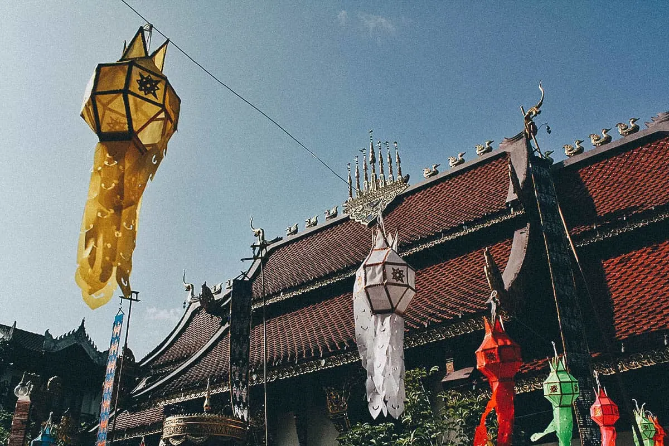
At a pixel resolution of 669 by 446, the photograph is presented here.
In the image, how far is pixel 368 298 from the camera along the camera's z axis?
5.94 meters

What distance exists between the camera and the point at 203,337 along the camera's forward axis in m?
14.4

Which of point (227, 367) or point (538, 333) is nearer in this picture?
point (538, 333)

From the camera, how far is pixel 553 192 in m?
8.39

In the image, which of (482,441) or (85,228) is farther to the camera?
(482,441)

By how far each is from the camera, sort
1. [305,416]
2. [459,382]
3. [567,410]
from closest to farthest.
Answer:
[567,410] < [459,382] < [305,416]

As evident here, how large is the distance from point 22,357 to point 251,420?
20338 mm

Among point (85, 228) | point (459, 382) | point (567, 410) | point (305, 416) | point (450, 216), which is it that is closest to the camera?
point (85, 228)

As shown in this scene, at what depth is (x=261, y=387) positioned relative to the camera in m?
10.4

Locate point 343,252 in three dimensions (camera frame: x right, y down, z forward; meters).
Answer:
(0.21, 0.72, 13.29)

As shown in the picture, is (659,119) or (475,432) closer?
(475,432)

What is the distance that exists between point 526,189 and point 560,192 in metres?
1.36

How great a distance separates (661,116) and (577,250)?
3.99 m

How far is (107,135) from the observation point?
4.20m

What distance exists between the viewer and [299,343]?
34.0 feet

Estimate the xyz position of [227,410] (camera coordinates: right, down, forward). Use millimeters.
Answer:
(-1996, 3497, 10109)

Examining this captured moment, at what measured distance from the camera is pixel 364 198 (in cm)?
1461

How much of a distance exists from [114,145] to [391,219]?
9971mm

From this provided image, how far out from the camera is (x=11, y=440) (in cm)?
1465

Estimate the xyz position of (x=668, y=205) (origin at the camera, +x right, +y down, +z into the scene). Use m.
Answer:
(5.62, -0.29, 9.10)

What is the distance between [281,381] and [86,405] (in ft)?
72.7

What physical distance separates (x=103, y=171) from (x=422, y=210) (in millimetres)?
9945

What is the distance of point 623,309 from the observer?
8023 millimetres
